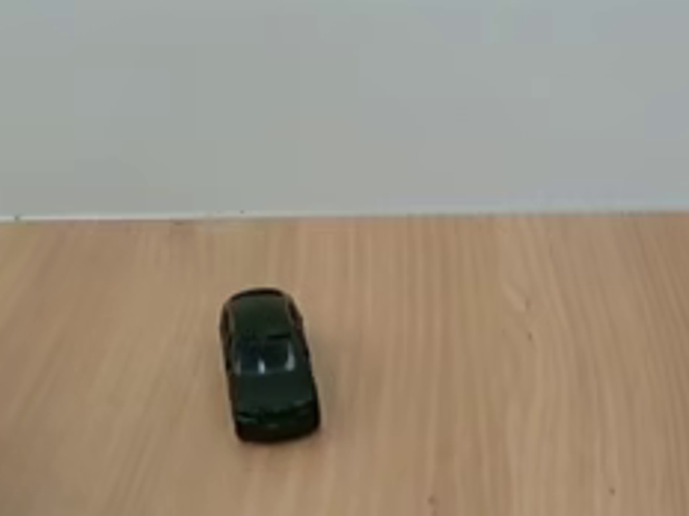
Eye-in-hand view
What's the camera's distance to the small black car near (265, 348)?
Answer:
approx. 0.37 m
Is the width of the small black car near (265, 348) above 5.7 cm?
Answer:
nope
